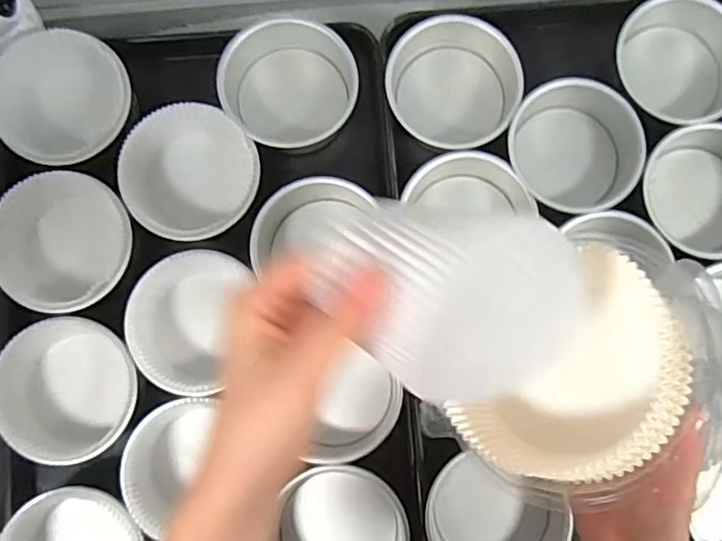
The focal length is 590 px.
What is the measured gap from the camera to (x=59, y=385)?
62.7 cm

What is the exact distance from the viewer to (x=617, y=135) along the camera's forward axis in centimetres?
62.3

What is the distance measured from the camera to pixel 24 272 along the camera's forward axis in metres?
0.62

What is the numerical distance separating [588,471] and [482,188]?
0.35 meters

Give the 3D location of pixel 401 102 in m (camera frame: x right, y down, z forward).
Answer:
(0.046, -0.181, 0.648)

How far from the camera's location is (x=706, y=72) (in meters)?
0.62

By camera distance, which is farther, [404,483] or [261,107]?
[261,107]

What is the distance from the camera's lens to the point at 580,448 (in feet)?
1.18

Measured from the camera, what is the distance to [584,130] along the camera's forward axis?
0.62 m

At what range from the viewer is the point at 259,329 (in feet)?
0.85

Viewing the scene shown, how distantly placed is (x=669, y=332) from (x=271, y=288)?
0.756ft

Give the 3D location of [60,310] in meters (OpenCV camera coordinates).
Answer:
(-0.291, 0.041, 0.599)

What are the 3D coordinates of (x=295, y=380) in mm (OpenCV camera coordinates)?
(-28, 48, 255)

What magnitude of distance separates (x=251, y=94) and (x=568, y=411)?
1.558 feet

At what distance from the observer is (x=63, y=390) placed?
626mm

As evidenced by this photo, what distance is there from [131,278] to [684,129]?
1.872ft

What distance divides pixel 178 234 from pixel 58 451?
246 mm

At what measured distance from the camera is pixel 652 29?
62.3 centimetres

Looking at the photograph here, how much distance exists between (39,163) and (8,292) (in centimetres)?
13.3

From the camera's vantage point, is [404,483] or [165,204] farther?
[165,204]
